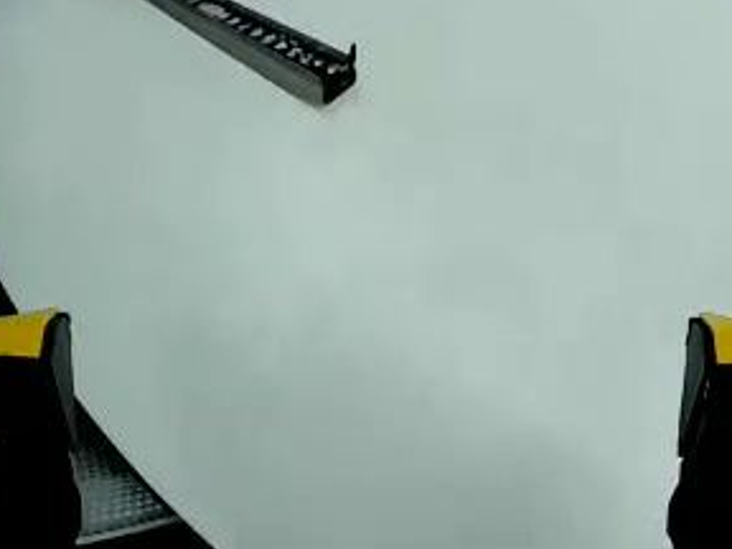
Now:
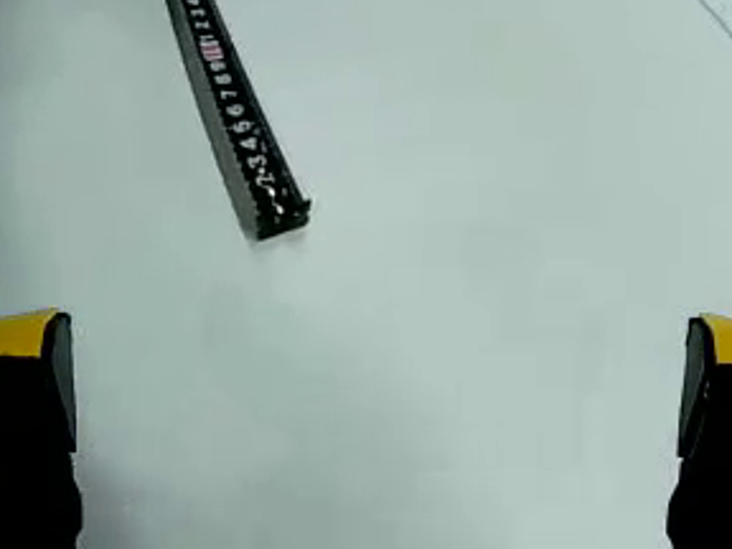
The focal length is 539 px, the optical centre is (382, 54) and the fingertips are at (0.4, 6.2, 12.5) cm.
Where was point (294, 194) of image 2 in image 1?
[337, 54]
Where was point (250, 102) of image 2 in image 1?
[266, 23]
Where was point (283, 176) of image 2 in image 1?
[321, 50]
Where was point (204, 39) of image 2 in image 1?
[202, 6]
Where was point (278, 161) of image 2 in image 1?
[311, 44]
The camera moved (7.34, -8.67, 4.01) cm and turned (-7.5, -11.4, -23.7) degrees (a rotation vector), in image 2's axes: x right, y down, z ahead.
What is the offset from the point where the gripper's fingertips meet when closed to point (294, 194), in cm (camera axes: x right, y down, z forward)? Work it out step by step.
Same point in image 1: (337, 54)
Lens distortion: small
With the camera's turn undone = (337, 54) rotated by (7.5, 11.4, 23.7) degrees = (460, -12)
Parallax in y = -12 - 194 = -206 px
Pixels from centre = -12 - 54 = -66 px
Depth = (focal length * move down - pixels from centre * move ahead) / parallax = (539 * (-8.67) - (-66) * 4.01) / (-206) = (-4673.13 - (-264.66)) / (-206) = -4408.47 / (-206) = 21.4 cm
Right of the camera ~ -3.6 cm
Down from the camera ~ 5.7 cm
Offset = (right, down, depth) - fingertips = (-3.6, 5.7, 21.4) - (0.4, 6.2, 12.5) = (-4.0, -0.5, 8.9) cm
Between the fingers? no
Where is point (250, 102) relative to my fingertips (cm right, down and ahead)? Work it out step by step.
Same point in image 1: (266, 23)
Lens distortion: small
With the camera's turn undone = (266, 23) rotated by (7.5, 11.4, 23.7) degrees = (408, -68)
Parallax in y = -68 - 102 = -170 px
Pixels from centre = -68 - 54 = -122 px
Depth = (focal length * move down - pixels from centre * move ahead) / parallax = (539 * (-8.67) - (-122) * 4.01) / (-170) = (-4673.13 - (-489.22)) / (-170) = -4183.91 / (-170) = 24.6 cm
Right of the camera ~ -6.2 cm
Down from the camera ~ 2.3 cm
Offset = (right, down, depth) - fingertips = (-6.2, 2.3, 24.6) - (0.4, 6.2, 12.5) = (-6.6, -3.9, 12.1) cm
Between the fingers? no
